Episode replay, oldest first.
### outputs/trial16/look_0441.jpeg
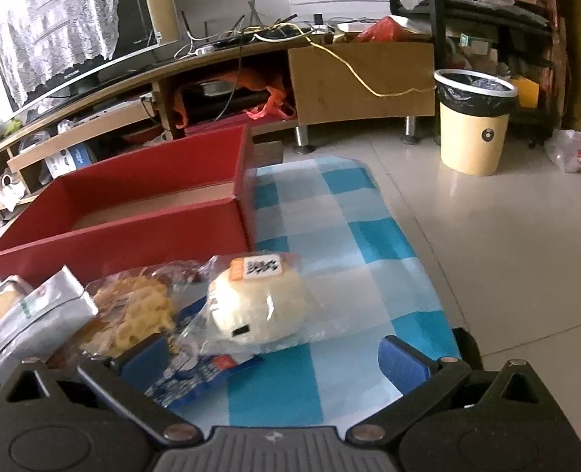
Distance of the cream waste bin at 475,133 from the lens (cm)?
~74.0 centimeters.
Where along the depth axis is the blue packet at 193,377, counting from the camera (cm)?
~17.3 centimeters.
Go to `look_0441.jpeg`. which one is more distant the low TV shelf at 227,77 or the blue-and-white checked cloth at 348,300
The low TV shelf.
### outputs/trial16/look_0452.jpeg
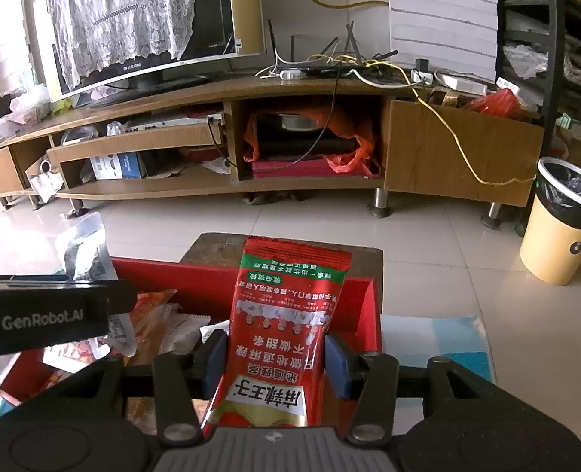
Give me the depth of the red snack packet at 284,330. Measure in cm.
~14.1 centimeters.
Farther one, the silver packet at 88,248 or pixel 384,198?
Pixel 384,198.
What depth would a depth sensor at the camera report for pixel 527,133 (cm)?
~60.3 centimeters.
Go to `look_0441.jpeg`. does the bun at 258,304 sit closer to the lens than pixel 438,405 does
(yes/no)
No.
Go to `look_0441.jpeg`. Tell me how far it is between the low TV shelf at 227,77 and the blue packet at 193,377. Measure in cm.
~92.4 centimeters.
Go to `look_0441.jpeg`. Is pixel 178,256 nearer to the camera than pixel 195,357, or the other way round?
Pixel 195,357.
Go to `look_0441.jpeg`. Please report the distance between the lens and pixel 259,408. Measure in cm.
~16.7 centimeters.
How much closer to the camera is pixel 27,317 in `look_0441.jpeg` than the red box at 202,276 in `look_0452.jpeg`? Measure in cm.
12.1 centimeters.
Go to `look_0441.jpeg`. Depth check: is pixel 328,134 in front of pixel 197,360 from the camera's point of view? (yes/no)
No.
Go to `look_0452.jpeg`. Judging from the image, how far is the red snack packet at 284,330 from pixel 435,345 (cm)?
~20.2 centimeters.
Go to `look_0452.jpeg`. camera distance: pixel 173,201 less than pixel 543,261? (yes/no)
No.
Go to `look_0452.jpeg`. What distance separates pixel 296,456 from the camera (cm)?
~4.8 centimeters.
